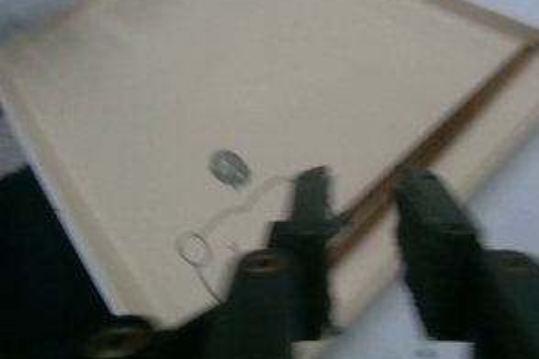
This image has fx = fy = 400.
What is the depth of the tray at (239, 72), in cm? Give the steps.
Physical size ≈ 29.5 cm
Edges: (48, 193), (474, 5)
Size in pixels = √((474 - 48)² + (193 - 5)²) = 466 px
Depth = focal length × physical size / size in pixels = 400 × 29.5 / 466 = 25.3 cm
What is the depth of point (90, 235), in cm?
22.4
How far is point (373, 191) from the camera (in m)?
0.207
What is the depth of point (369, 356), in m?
0.167
